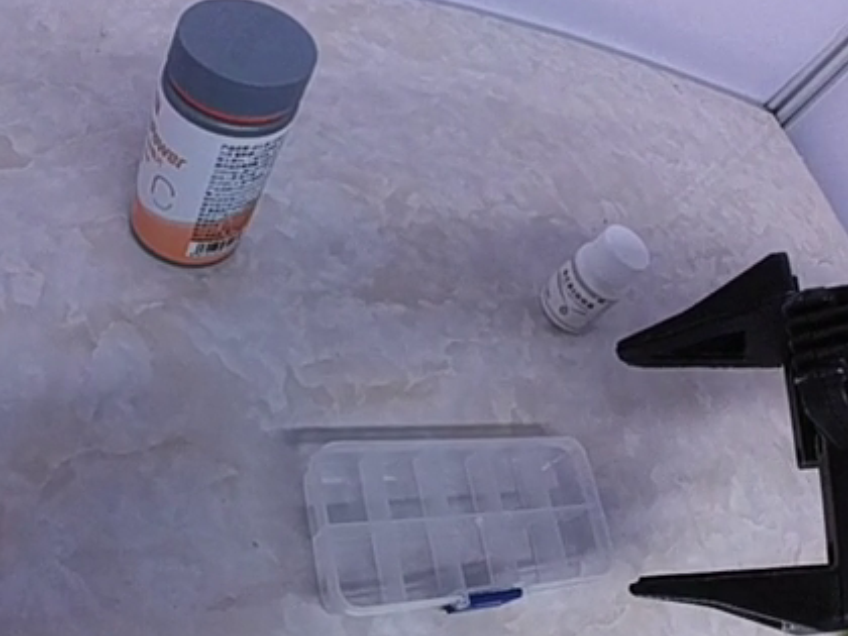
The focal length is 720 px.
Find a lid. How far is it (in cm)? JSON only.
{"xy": [239, 59], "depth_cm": 21.6}
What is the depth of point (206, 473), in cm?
26.2
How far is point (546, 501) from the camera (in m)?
0.320
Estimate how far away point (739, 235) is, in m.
0.528
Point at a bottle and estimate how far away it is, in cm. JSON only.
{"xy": [580, 291], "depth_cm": 35.5}
